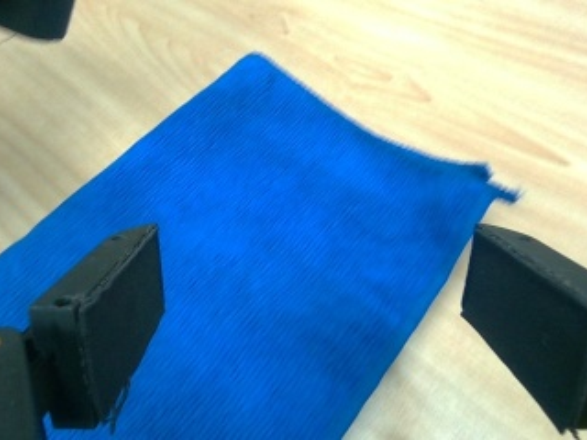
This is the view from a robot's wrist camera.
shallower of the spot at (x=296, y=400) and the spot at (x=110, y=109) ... the spot at (x=296, y=400)
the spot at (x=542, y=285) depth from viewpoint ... 73 mm
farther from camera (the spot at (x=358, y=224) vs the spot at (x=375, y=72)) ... the spot at (x=375, y=72)
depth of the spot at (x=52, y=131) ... 212 mm
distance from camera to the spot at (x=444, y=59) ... 231 mm
